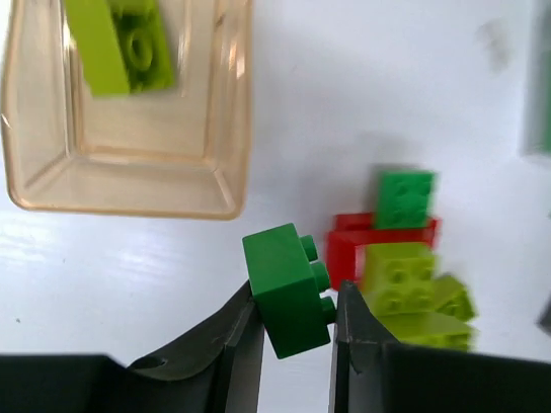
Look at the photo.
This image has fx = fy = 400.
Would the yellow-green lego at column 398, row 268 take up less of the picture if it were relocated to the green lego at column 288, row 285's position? No
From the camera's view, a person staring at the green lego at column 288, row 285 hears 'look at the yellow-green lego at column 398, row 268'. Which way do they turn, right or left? Right
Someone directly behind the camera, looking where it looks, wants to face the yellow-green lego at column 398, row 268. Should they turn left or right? Right
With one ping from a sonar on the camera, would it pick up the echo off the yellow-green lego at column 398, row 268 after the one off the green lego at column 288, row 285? Yes
